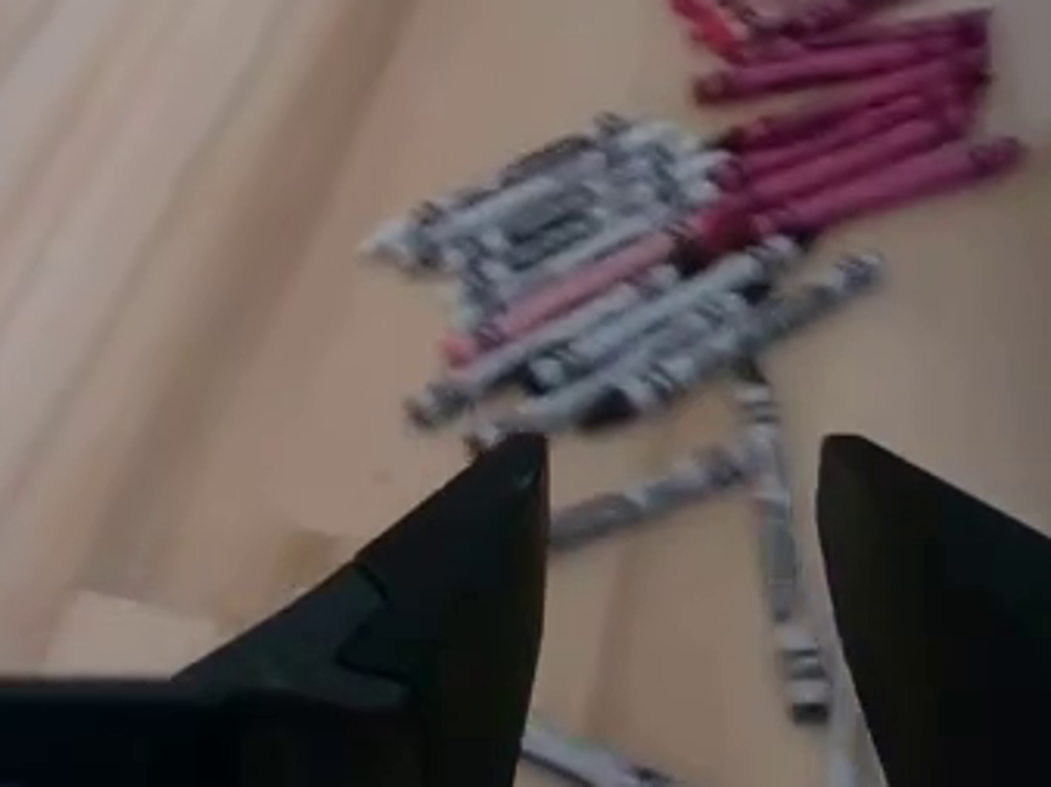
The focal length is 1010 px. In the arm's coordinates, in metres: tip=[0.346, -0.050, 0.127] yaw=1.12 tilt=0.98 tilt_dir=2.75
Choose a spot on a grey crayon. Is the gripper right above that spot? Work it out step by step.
Grey crayon: pixel (589, 766)
Where the gripper would land: (701, 757)
Offset right in the picture ~ -0.023 m
Offset up in the picture ~ -0.002 m
Picture right, in the arm's axes = (cos(yaw), sin(yaw)) = (cos(1.12), sin(1.12)) = (0.436, 0.900)
Picture up, in the arm's axes = (-sin(yaw), cos(yaw)) = (-0.900, 0.436)
Move = offset right * picture right + offset up * picture up = -0.023 * (0.436, 0.900) + (-0.002) * (-0.900, 0.436) = (-0.008, -0.022) m
Goal = tip + move = (0.346, -0.050) + (-0.008, -0.022) = (0.338, -0.072) m
Length of the move = sqrt((-0.008)**2 + (-0.022)**2) = 0.023 m
Lined up (within 0.02 m)? 0.023 >= 0.02, so no
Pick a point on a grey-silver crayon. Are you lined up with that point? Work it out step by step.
Grey-silver crayon: pixel (570, 362)
Where the gripper would land: (701, 757)
Offset right in the picture ~ -0.028 m
Offset up in the picture ~ 0.093 m
Picture right, in the arm's axes = (cos(yaw), sin(yaw)) = (cos(1.12), sin(1.12)) = (0.436, 0.900)
Picture up, in the arm's axes = (-sin(yaw), cos(yaw)) = (-0.900, 0.436)
Move = offset right * picture right + offset up * picture up = -0.028 * (0.436, 0.900) + 0.093 * (-0.900, 0.436) = (-0.096, 0.015) m
Goal = tip + move = (0.346, -0.050) + (-0.096, 0.015) = (0.250, -0.035) m
Length of the move = sqrt((-0.096)**2 + 0.015**2) = 0.097 m
Lined up (within 0.02 m)? 0.097 >= 0.02, so no
